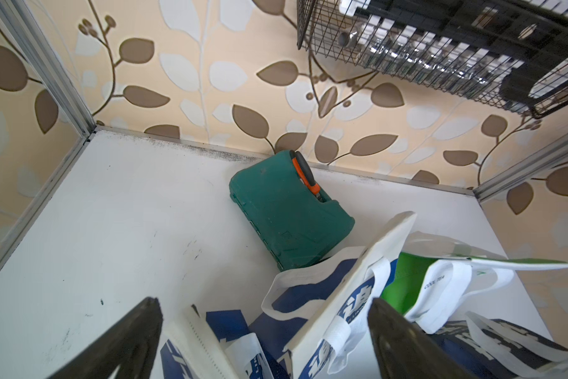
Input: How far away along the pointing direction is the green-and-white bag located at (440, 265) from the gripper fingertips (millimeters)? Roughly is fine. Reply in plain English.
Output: The remaining forward travel before the fingers are even with the green-and-white bag located at (440, 265) is 127 mm.
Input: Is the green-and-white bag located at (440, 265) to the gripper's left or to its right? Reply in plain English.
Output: In the photo, the green-and-white bag located at (440, 265) is found to the right of the gripper.
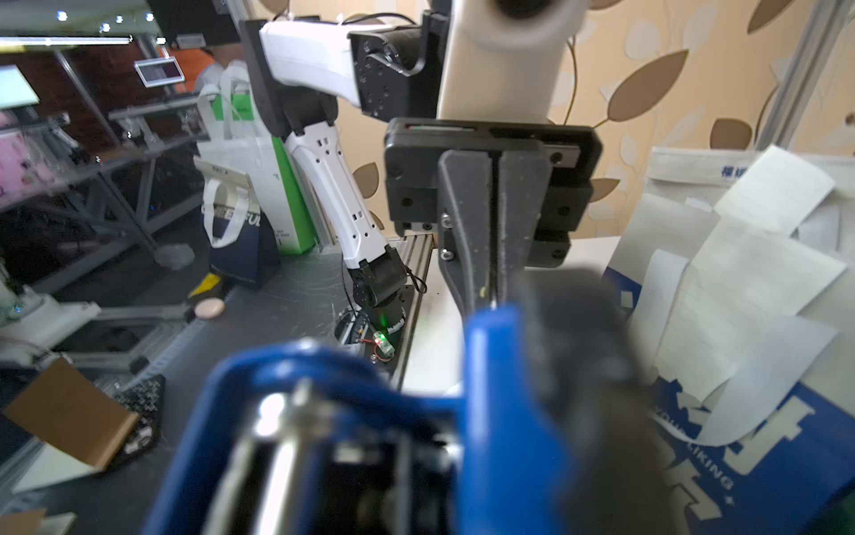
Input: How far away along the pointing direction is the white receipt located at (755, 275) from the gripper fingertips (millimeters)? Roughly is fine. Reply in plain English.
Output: The remaining forward travel before the fingers are even with the white receipt located at (755, 275) is 137 mm.
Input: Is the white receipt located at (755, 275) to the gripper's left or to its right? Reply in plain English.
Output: In the photo, the white receipt located at (755, 275) is found to the right of the gripper.
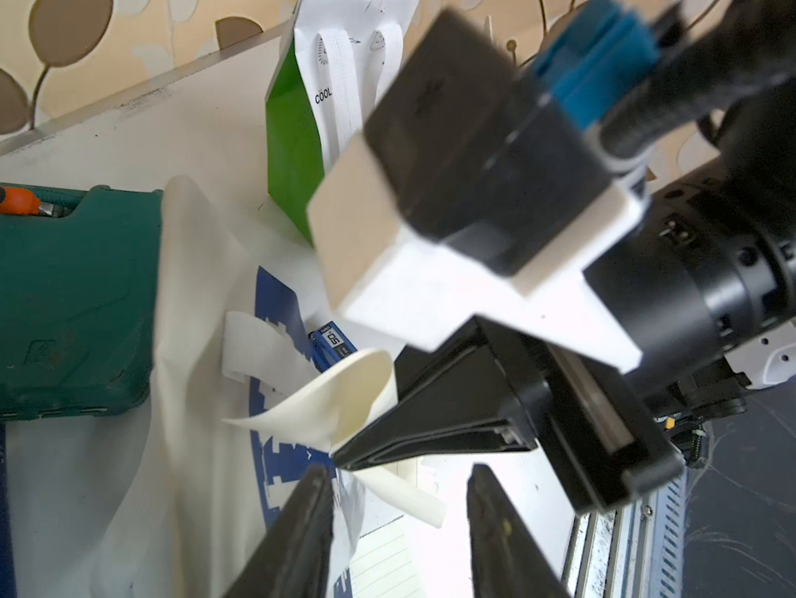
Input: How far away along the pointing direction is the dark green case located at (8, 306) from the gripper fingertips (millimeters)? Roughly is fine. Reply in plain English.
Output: The remaining forward travel before the fingers are even with the dark green case located at (8, 306) is 180 mm.
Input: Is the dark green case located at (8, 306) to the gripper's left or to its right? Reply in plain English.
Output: In the photo, the dark green case located at (8, 306) is found to the left of the gripper.
